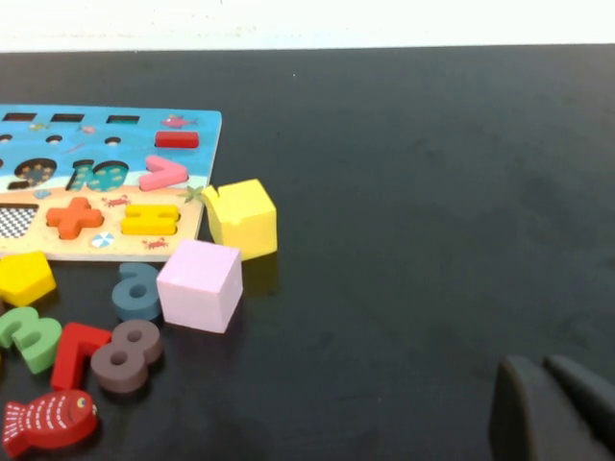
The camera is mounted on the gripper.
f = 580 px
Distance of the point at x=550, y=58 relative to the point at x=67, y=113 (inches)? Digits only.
14.4
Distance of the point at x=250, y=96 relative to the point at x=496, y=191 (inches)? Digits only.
6.6
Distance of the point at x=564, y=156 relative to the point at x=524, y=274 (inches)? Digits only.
4.7
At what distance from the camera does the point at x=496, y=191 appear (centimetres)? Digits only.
33.0
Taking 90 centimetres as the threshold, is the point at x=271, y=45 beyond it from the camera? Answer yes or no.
No.
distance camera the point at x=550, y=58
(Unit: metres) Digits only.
0.467
